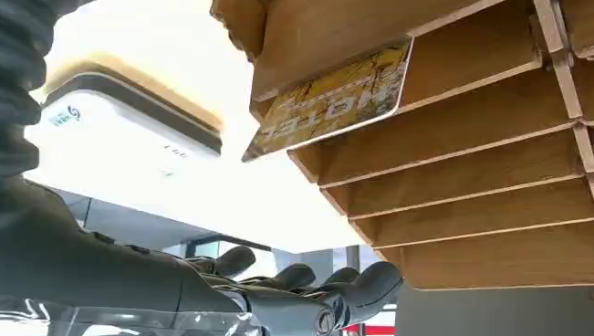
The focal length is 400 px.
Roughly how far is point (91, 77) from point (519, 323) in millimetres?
345

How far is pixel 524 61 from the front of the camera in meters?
0.11

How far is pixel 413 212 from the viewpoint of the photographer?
0.20 metres

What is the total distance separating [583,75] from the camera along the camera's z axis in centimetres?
12.4

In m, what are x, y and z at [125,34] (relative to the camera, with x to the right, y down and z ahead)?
(-0.105, -0.082, 0.244)

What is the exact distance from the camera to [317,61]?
0.14m

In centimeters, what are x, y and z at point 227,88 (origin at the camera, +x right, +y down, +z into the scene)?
(-5.0, -5.8, 29.0)

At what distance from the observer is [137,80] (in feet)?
0.94

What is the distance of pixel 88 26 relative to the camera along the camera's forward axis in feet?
0.79

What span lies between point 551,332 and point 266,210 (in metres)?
0.36

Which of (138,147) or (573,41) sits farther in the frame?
(138,147)

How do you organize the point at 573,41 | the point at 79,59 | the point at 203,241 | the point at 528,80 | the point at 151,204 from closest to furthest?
the point at 573,41, the point at 528,80, the point at 79,59, the point at 151,204, the point at 203,241

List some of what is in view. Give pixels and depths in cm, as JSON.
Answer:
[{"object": "glossy yellow printed card", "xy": [333, 99], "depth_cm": 11.7}]

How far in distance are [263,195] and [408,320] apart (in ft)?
0.76

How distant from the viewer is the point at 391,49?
0.391 feet

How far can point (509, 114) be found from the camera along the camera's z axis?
0.448ft

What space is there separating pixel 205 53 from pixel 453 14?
0.599ft

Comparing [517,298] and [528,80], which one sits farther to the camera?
[517,298]
